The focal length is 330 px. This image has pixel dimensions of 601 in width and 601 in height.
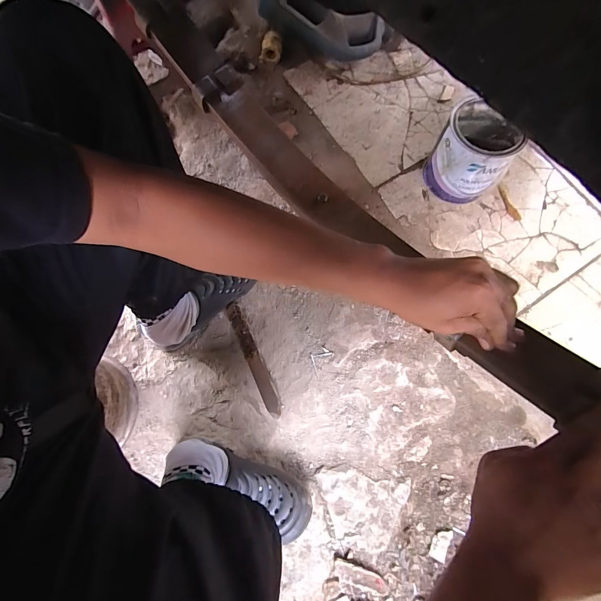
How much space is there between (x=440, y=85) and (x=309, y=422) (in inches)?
35.95

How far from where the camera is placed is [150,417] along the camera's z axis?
648 mm

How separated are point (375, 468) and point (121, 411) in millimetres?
479

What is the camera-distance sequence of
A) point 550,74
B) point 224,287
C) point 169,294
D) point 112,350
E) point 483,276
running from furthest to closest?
point 112,350, point 224,287, point 169,294, point 483,276, point 550,74

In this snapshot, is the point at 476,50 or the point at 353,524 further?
the point at 353,524

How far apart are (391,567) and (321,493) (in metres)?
0.174

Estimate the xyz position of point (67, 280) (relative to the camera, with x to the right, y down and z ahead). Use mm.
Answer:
(-277, -23, 388)

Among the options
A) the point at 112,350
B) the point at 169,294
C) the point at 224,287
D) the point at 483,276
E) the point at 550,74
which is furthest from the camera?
the point at 112,350

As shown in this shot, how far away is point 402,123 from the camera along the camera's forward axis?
81.8 cm

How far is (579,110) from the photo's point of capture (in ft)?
0.462

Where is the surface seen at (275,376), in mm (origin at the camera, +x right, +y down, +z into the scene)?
(-49, 152, 654)

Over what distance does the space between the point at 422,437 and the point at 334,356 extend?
221 millimetres

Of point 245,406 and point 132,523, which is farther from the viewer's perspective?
point 245,406

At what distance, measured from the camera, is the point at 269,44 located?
80.5 cm

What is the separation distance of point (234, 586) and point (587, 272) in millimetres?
856

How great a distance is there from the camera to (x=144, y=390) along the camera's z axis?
65.7 centimetres

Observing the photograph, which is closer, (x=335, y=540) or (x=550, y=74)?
(x=550, y=74)

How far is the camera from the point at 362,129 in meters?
0.814

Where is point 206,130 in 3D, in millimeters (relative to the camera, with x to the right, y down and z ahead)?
(-224, -406, 780)

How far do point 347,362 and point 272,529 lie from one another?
1.031 feet

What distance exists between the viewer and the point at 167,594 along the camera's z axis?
0.249 metres

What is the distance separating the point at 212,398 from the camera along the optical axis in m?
0.656

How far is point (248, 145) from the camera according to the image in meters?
0.504
